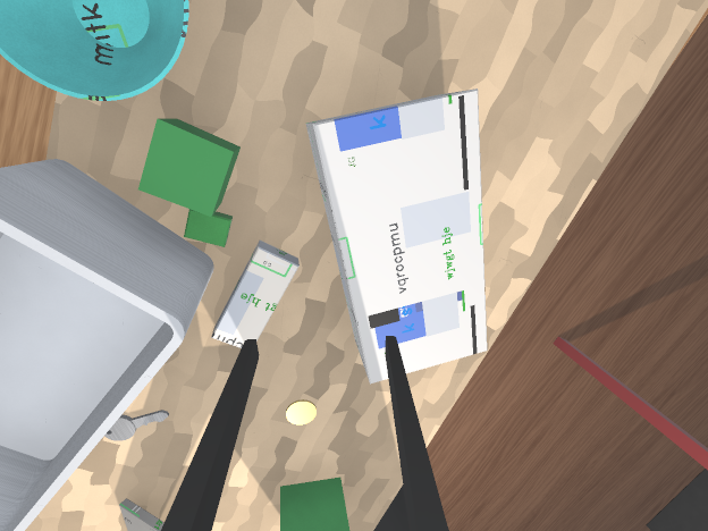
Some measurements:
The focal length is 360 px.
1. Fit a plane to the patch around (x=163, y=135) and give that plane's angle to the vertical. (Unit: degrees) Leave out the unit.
90
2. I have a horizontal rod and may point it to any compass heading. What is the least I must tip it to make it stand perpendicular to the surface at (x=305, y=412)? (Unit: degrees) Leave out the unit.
90
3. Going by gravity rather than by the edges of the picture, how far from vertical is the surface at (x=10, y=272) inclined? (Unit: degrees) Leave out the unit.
90
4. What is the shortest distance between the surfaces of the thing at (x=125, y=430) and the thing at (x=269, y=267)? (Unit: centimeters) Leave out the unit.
8.2
